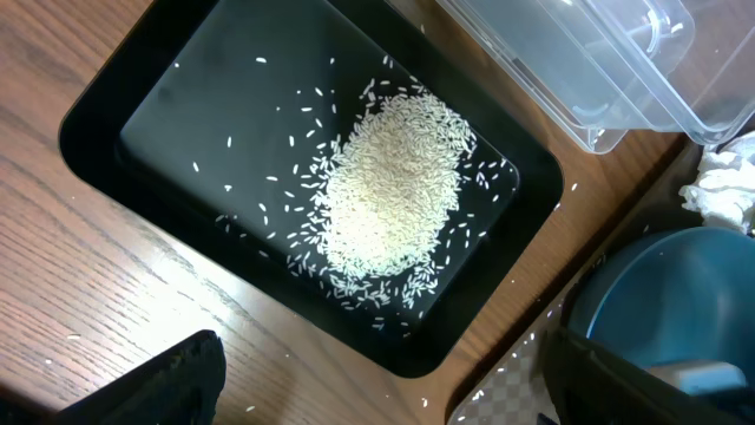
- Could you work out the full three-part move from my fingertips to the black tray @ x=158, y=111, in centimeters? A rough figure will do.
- 14 centimetres left, 2 centimetres up, 18 centimetres forward
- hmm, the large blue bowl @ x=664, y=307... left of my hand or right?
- right
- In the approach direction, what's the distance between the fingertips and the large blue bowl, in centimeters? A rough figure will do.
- 20 centimetres
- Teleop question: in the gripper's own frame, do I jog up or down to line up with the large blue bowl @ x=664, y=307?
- down
